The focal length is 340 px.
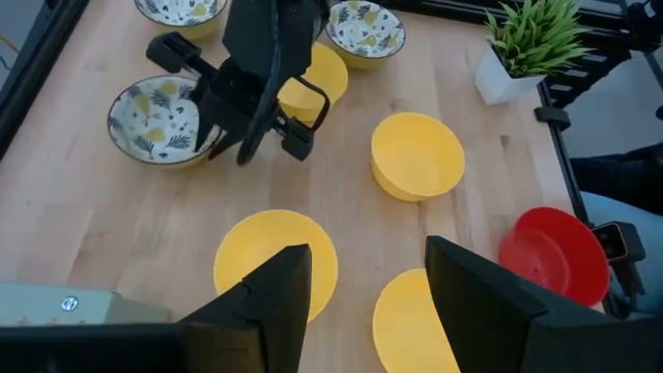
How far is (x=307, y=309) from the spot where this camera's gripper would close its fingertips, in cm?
2.7

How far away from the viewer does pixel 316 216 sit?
403 mm

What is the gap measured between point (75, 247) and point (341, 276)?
28.1 centimetres

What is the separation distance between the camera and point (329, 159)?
17.36 inches

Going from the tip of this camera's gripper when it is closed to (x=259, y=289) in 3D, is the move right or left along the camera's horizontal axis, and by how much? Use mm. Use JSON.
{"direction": "left", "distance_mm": 26}

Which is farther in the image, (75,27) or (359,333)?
(75,27)

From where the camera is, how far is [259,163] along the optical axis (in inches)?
16.62

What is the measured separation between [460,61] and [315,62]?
26.3cm

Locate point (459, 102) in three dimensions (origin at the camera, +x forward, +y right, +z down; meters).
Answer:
(0.525, 0.197, -0.138)

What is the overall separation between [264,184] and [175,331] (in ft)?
1.252

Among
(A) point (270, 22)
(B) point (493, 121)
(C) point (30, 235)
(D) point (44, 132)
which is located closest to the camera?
(A) point (270, 22)

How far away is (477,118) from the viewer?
0.516 metres

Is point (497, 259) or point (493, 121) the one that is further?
point (493, 121)

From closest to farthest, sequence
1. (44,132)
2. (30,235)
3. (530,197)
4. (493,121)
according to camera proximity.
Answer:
(30,235)
(44,132)
(530,197)
(493,121)

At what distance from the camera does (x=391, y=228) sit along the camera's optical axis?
1.352ft

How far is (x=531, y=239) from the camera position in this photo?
17.10 inches

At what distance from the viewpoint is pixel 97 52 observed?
45.6 cm

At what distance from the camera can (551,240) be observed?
17.10 inches

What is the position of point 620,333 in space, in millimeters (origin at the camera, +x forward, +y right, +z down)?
(41, 35, 18)

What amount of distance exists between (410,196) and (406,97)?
0.603ft

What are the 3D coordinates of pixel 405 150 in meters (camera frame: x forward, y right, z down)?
(0.458, 0.097, -0.054)

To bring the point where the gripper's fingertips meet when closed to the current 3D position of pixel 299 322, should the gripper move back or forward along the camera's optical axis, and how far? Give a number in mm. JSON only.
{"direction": "back", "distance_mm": 23}

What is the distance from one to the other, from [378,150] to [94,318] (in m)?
0.332

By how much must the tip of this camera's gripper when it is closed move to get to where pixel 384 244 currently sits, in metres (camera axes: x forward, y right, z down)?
(0.292, 0.050, 0.046)

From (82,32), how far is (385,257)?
0.517 metres

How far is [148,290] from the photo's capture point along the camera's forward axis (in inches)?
13.30

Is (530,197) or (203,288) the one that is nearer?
(203,288)
